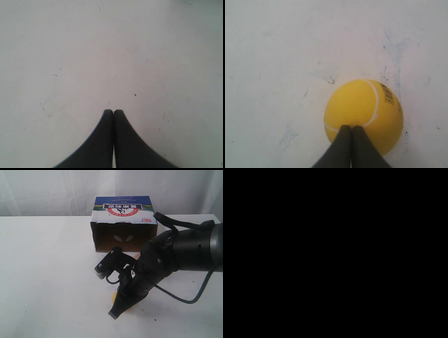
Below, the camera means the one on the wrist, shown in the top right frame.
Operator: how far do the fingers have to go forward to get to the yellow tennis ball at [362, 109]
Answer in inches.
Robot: 0.9
